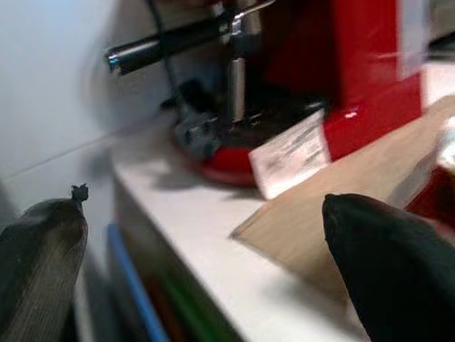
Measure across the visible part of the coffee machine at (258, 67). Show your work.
True span ≈ 31.3 cm
Edge pixels: (109, 67), (420, 67)
Span in pixels = 420 - 109 = 311 px
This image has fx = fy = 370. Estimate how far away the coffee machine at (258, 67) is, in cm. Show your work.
Depth = focal length · true span / span in pixels = 370 · 31.3 / 311 = 37.2 cm
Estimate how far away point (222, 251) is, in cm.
29.8
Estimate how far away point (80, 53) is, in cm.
46.5
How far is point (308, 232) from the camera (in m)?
0.29
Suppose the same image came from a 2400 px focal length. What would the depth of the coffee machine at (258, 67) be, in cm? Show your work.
Depth = focal length · true span / span in pixels = 2400 · 31.3 / 311 = 241.5 cm
